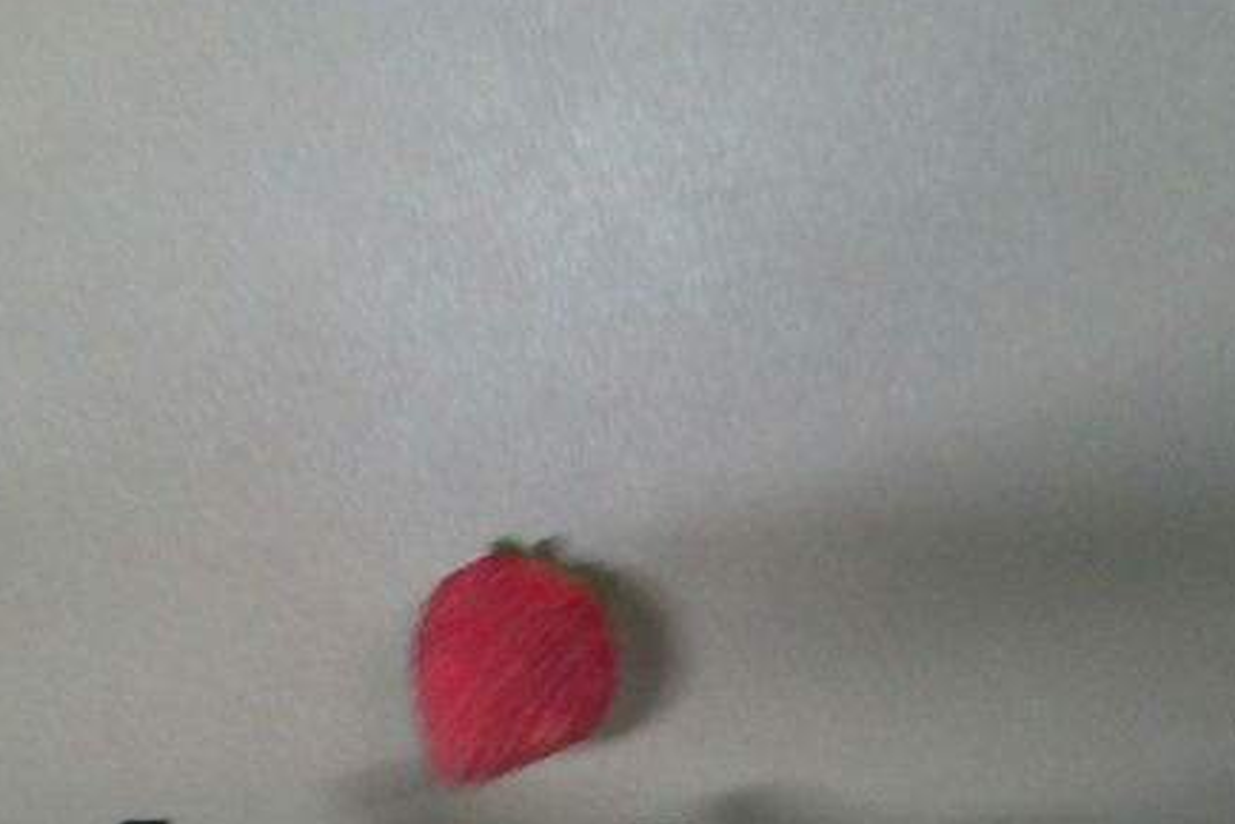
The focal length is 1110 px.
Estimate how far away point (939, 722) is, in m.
0.16
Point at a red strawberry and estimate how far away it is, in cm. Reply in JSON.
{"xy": [511, 645], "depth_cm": 17.1}
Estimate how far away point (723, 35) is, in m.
0.17
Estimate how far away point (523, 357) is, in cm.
17.9
